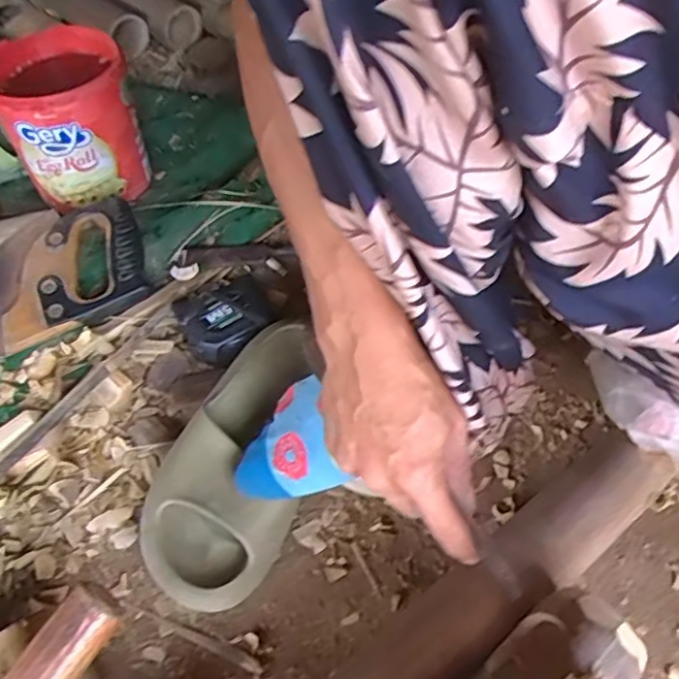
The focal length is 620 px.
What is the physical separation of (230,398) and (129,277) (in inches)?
6.88

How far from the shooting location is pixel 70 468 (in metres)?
0.531

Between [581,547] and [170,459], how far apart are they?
0.311 metres

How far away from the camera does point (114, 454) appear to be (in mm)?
541

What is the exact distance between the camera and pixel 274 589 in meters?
0.482

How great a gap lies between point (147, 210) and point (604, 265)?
1.800 feet

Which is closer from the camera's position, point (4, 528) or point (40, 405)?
point (4, 528)

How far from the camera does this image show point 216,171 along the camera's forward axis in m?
0.742

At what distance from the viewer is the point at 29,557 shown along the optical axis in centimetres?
49.7

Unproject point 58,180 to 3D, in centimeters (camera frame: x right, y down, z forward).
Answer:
(-29.9, -17.0, 65.7)

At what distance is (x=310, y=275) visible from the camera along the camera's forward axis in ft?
1.151

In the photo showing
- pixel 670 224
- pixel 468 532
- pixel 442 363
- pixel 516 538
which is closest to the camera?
pixel 670 224

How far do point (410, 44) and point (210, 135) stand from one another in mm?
638

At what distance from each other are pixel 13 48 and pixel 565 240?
24.56 inches

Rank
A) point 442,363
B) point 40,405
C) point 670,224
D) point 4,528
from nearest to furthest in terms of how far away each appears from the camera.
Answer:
point 670,224, point 442,363, point 4,528, point 40,405

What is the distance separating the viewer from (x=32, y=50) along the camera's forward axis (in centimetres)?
64.7

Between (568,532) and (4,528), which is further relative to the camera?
(4,528)

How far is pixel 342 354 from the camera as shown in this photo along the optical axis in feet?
1.144

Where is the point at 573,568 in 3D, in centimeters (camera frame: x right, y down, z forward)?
(16.0, 15.6, 42.9)

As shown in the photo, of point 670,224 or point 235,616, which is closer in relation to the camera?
point 670,224

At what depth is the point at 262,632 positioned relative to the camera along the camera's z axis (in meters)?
0.465

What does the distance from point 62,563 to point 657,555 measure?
0.462m

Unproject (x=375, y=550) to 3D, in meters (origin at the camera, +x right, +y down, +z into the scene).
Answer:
(0.029, 0.164, 0.494)
